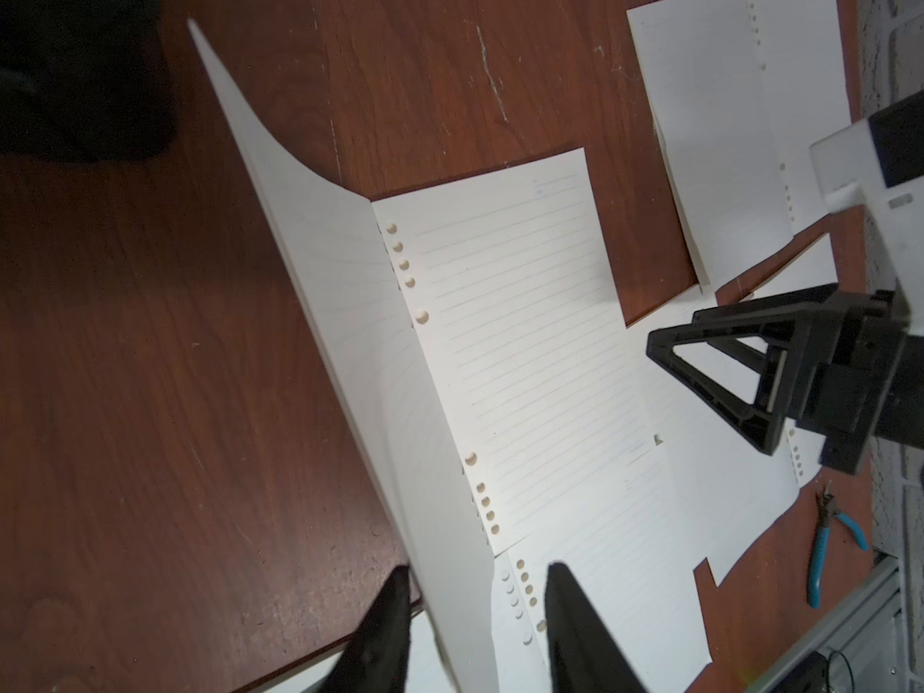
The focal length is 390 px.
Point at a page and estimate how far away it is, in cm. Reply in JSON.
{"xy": [494, 241], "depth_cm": 24.2}
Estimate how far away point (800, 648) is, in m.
0.416
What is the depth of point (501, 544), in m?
0.252
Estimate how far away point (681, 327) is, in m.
0.217
